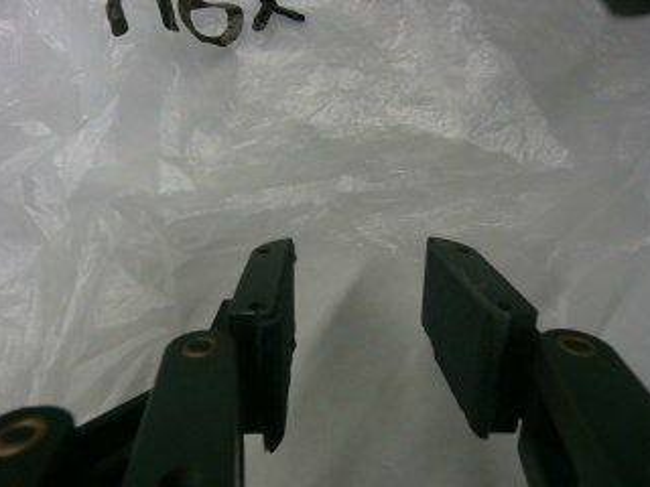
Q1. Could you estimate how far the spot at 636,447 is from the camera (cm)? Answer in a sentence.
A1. The camera is 4.9 centimetres from the spot at 636,447.

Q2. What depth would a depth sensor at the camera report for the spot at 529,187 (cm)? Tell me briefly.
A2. Roughly 13.5 centimetres.

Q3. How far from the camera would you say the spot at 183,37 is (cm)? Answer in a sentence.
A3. It's 17.9 centimetres away.

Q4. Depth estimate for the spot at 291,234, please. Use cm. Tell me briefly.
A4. About 14.0 centimetres from the camera.

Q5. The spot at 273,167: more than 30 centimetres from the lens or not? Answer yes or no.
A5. no

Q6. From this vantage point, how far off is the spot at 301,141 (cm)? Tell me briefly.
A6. Maybe 15.3 centimetres.

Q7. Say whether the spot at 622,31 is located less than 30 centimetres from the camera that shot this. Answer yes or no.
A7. yes

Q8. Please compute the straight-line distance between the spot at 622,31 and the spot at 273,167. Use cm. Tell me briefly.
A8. Estimated: 12.9 centimetres.

